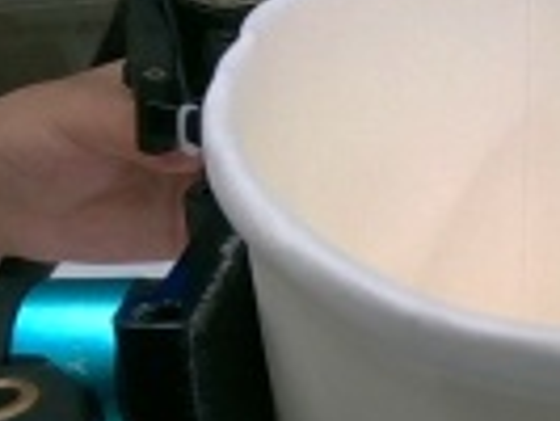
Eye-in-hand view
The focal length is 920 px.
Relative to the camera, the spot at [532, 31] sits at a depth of ten centimetres.
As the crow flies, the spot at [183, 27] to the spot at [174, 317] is twenty centimetres.
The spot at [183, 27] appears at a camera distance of twenty-seven centimetres.
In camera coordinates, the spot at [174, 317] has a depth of eight centimetres.
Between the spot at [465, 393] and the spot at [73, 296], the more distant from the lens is the spot at [73, 296].
